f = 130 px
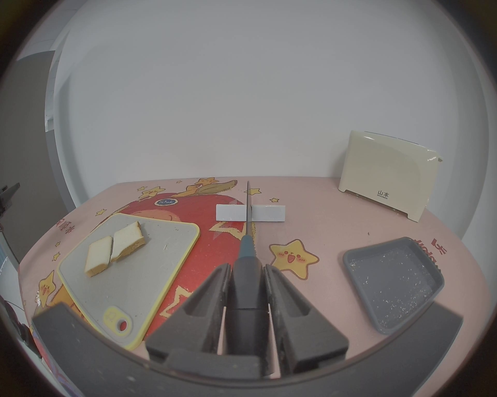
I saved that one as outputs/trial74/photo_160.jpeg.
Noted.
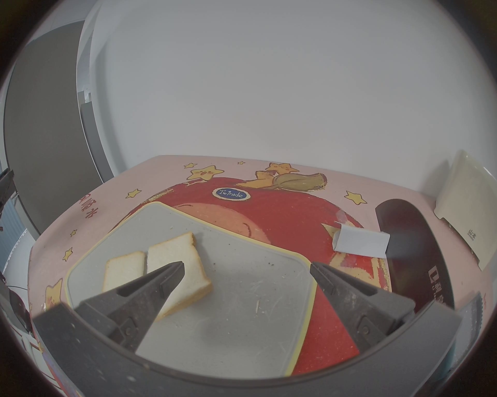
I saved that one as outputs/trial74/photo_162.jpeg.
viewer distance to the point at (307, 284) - 9.4 cm.
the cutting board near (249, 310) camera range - 8.2 cm.
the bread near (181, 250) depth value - 11.6 cm.
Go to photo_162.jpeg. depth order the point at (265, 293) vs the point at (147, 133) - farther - The point at (147, 133).
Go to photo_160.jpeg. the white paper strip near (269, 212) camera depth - 21.5 cm.
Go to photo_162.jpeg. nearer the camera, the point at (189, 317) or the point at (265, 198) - The point at (189, 317).
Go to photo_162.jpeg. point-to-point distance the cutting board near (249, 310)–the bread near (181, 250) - 8.0 cm.
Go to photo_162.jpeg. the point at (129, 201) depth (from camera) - 21.4 cm.
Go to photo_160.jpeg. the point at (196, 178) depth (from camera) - 43.9 cm.
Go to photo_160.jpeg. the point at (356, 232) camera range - 17.7 cm.
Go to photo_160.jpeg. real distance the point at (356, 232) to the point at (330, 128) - 32.2 cm.
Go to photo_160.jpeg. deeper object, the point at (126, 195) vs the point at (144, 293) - The point at (126, 195).
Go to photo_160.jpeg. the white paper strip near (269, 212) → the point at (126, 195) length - 44.9 cm.
